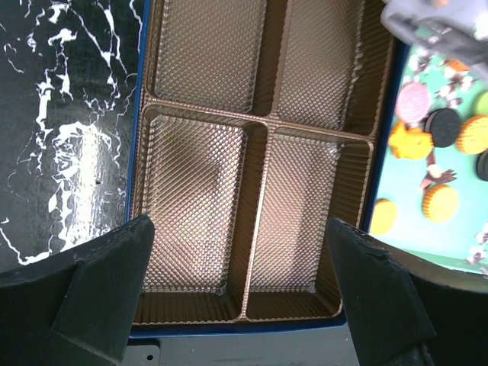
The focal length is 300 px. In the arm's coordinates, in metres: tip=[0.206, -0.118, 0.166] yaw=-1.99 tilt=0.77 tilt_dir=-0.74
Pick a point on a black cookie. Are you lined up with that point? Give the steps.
Black cookie: pixel (443, 125)
Where the gripper would land if it went straight down: (200, 185)
Offset right in the picture ≈ 0.282 m
Offset up in the picture ≈ 0.063 m
Picture right, in the arm's axes = (cos(yaw), sin(yaw)) = (cos(-1.99), sin(-1.99)) = (-0.407, -0.913)
Picture up, in the arm's axes = (-sin(yaw), cos(yaw)) = (0.913, -0.407)
Move = offset right × picture right + offset up × picture up = 0.282 × (-0.407, -0.913) + 0.063 × (0.913, -0.407) = (-0.057, -0.283) m
Goal = tip + move = (0.206, -0.118) + (-0.057, -0.283) = (0.149, -0.401) m
Length of the move = √((-0.057)² + (-0.283)²) = 0.289 m
Lined up (within 0.02 m)? 0.289 ≥ 0.02, so no
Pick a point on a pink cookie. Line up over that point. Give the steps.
Pink cookie: pixel (414, 97)
Where the gripper would land if it went straight down: (200, 185)
Offset right in the picture ≈ 0.243 m
Offset up in the picture ≈ 0.094 m
Picture right, in the arm's axes = (cos(yaw), sin(yaw)) = (cos(-1.99), sin(-1.99)) = (-0.407, -0.913)
Picture up, in the arm's axes = (-sin(yaw), cos(yaw)) = (0.913, -0.407)
Move = offset right × picture right + offset up × picture up = 0.243 × (-0.407, -0.913) + 0.094 × (0.913, -0.407) = (-0.013, -0.260) m
Goal = tip + move = (0.206, -0.118) + (-0.013, -0.260) = (0.193, -0.378) m
Length of the move = √((-0.013)² + (-0.260)²) = 0.260 m
Lined up before the move (within 0.02 m)? 0.260 ≥ 0.02, so no
